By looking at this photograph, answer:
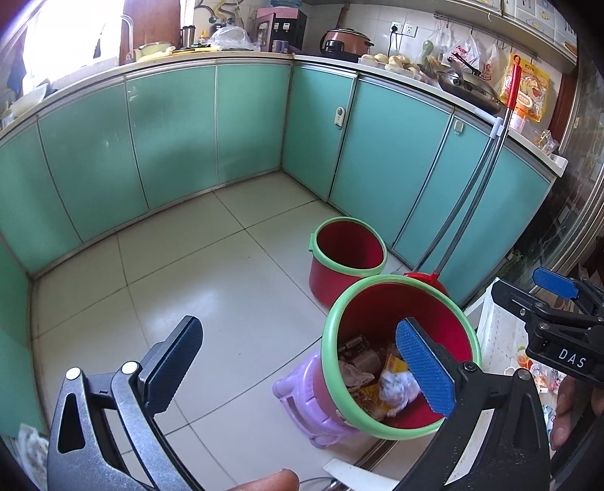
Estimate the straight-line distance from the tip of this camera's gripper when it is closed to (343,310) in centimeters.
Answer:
16.3

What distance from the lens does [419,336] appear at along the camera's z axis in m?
0.087

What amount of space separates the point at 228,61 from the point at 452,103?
36.11 inches

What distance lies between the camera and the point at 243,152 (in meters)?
1.176

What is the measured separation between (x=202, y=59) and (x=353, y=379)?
1.176 meters

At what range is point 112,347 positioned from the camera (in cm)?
56.5

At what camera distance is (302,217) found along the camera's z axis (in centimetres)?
116.7

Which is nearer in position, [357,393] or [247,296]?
[357,393]

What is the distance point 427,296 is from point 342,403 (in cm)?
22.8

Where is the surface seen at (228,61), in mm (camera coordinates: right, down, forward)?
(-303, -827, 746)

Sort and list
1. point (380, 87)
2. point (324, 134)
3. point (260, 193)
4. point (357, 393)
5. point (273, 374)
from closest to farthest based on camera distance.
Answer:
point (357, 393)
point (273, 374)
point (380, 87)
point (324, 134)
point (260, 193)

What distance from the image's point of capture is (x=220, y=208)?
1127 mm

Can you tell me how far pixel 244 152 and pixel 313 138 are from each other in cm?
38.6

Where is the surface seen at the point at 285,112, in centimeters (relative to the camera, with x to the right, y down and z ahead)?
(-6.7, -76.9, 115.4)

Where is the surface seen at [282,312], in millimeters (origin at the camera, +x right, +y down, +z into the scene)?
(-51, 225, 793)

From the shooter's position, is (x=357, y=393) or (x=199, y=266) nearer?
(x=357, y=393)

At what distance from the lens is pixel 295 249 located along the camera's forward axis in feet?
3.304

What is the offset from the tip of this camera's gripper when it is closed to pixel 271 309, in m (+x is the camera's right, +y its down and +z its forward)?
(-0.091, 0.180, 0.665)

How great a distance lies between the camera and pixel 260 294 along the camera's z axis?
0.832m

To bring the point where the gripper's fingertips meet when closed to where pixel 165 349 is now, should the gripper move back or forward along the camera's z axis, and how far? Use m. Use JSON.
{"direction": "back", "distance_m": 0.055}

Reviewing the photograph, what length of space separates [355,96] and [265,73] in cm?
46.6

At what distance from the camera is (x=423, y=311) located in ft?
1.145

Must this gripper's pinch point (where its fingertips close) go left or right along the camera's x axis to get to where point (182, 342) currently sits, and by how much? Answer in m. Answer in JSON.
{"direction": "left", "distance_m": 0.049}

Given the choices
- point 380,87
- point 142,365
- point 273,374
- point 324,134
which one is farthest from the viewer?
point 324,134

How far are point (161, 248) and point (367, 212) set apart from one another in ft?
3.152

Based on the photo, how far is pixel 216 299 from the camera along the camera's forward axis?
30.99 inches
